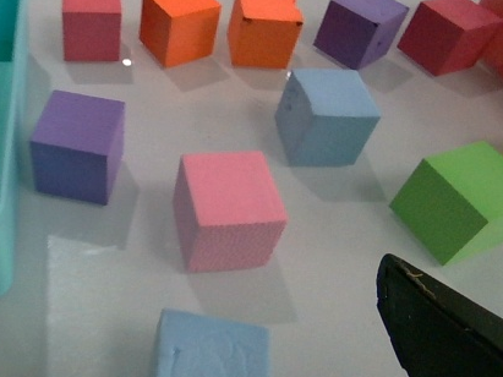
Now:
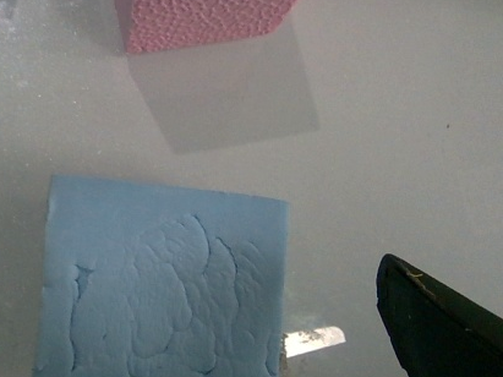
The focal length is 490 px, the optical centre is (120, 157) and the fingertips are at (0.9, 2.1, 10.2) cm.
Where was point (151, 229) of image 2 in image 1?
[207, 336]
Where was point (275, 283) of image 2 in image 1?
[264, 365]
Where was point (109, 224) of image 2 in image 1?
[188, 331]
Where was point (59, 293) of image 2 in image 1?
[166, 359]
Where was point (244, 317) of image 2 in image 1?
out of view
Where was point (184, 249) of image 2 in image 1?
[222, 346]
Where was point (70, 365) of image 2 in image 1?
out of view
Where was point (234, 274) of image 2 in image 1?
[245, 360]
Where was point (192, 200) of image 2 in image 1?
[225, 324]
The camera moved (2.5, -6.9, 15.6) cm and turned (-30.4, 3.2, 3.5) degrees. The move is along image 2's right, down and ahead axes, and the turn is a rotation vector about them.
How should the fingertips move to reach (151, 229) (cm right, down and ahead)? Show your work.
Match in image 1: (207, 336)
Lens distortion: small
Corrected for the turn = (207, 336) rotated by (30.4, -3.2, -3.5) degrees = (178, 63)
Shift in y = 63 - 229 = -166 px
Pixels from centre = 63 - 157 = -94 px
Depth = (focal length * move down - pixels from centre * move ahead) / shift = (490 * (-6.9) - (-94) * 15.6) / (-166) = (-3381 - (-1466.4)) / (-166) = -1914.6 / (-166) = 11.5 cm
Right of the camera = (x - centre x) * depth / focal length = (151 - 120) * 11.5 / 490 = 0.7 cm
Down from the camera = (y - centre y) * depth / focal length = (229 - 157) * 11.5 / 490 = 1.7 cm
From the fingertips = (right, down, depth) - fingertips = (0.7, 1.7, 11.5) - (0.9, 2.1, 10.2) = (-0.2, -0.4, 1.3) cm
Is that point where the fingertips would close? maybe
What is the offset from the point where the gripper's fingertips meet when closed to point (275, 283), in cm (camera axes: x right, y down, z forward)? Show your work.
Match in image 1: (264, 365)
Lens distortion: small
Corrected for the turn = (264, 365) rotated by (30.4, -3.2, -3.5) degrees = (229, 85)
Shift in y = 85 - 283 = -198 px
Pixels from centre = 85 - 157 = -72 px
Depth = (focal length * move down - pixels from centre * move ahead) / shift = (490 * (-6.9) - (-72) * 15.6) / (-198) = (-3381 - (-1123.2)) / (-198) = -2257.8 / (-198) = 11.4 cm
Right of the camera = (x - centre x) * depth / focal length = (275 - 120) * 11.4 / 490 = 3.6 cm
Down from the camera = (y - centre y) * depth / focal length = (283 - 157) * 11.4 / 490 = 2.9 cm
From the fingertips = (right, down, depth) - fingertips = (3.6, 2.9, 11.4) - (0.9, 2.1, 10.2) = (2.7, 0.8, 1.2) cm
Is that point where the fingertips would close? maybe
